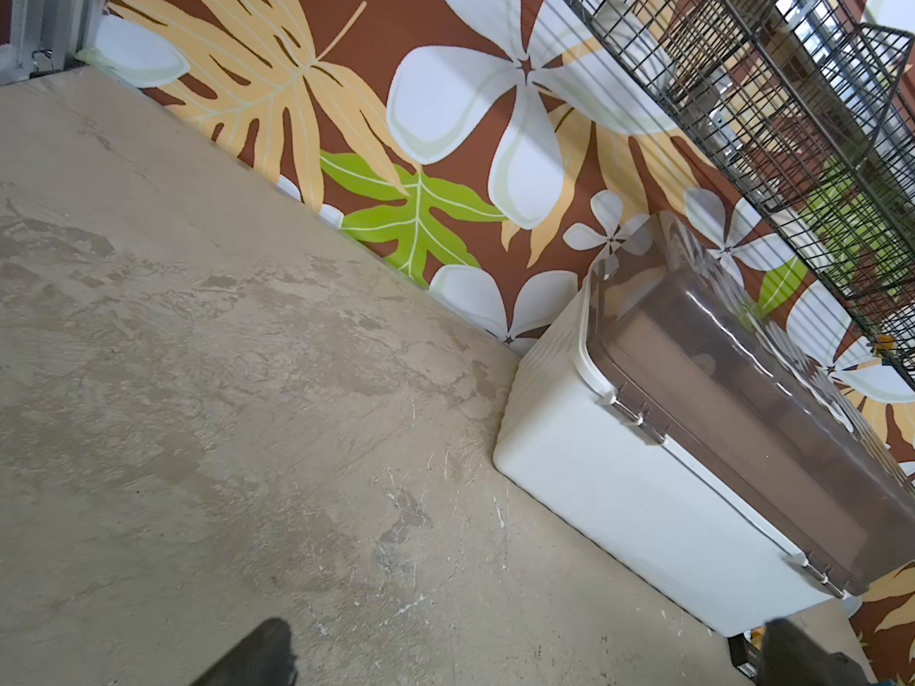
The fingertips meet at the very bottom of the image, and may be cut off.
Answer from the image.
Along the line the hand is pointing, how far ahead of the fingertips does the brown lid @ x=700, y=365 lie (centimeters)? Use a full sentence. Along the gripper's pointing direction, the brown lid @ x=700, y=365 lies ahead of the fingertips by 23.8 centimeters.
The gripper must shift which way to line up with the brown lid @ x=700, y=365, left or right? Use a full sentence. Measured against the claw, the brown lid @ x=700, y=365 lies right.
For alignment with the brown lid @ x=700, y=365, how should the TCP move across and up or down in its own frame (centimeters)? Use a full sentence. To center the brown lid @ x=700, y=365 on the tool axis, the gripper moves 12.6 centimeters right and 5.3 centimeters down.
